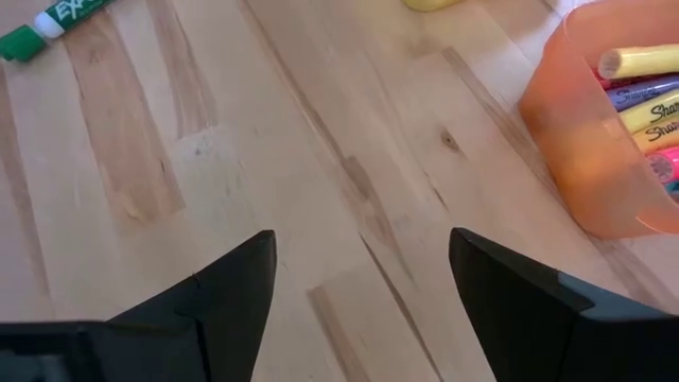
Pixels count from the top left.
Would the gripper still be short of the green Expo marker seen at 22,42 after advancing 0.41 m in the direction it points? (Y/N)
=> N.
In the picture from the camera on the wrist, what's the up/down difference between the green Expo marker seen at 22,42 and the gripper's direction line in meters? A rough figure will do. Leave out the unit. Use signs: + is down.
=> -0.07
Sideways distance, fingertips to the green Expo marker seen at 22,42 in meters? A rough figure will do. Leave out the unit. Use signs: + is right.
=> -0.24
